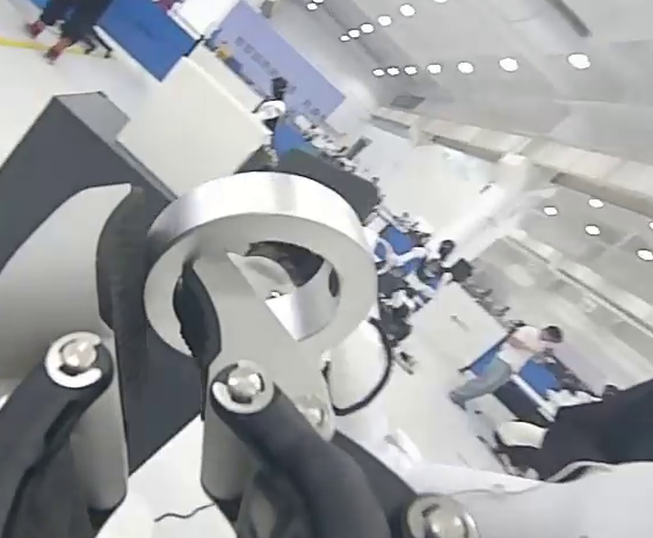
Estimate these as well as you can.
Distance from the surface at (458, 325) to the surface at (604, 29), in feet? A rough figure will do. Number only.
11
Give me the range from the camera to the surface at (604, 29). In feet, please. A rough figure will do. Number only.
22
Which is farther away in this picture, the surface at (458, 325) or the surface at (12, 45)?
surface at (458, 325)
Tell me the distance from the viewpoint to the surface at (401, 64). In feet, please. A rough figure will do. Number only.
26
